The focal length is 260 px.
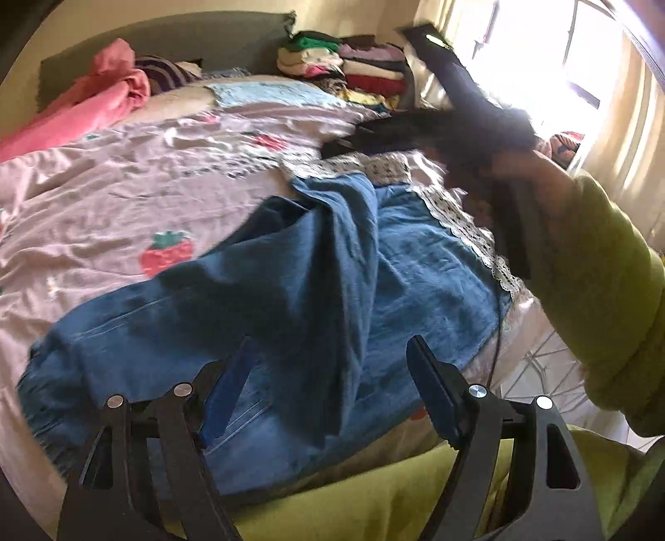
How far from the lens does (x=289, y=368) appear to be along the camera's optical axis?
0.510 feet

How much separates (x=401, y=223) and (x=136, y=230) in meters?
0.297

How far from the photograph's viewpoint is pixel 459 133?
0.451ft

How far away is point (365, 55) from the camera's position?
1.337 m

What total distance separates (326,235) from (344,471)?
0.187 metres

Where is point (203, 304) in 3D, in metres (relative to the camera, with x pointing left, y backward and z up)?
(0.085, -0.156, -0.020)

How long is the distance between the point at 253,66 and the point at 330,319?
6.983ft

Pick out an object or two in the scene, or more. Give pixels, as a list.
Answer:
- pink strawberry bedspread [104, 207]
- bright window [560, 62]
- yellow-green sleeve [602, 271]
- white wire rack [548, 366]

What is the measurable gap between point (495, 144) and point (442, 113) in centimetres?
4.2

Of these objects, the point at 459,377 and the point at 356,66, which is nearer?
the point at 459,377

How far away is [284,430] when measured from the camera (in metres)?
0.128

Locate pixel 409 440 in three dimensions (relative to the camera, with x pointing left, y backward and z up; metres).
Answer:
(-0.066, -0.172, -0.137)

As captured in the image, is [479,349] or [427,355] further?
[479,349]

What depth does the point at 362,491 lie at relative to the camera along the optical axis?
118mm

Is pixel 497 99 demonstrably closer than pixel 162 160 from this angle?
No

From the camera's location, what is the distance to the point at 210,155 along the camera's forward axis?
328mm

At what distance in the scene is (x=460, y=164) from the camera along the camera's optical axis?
0.509 feet

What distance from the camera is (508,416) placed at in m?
0.057
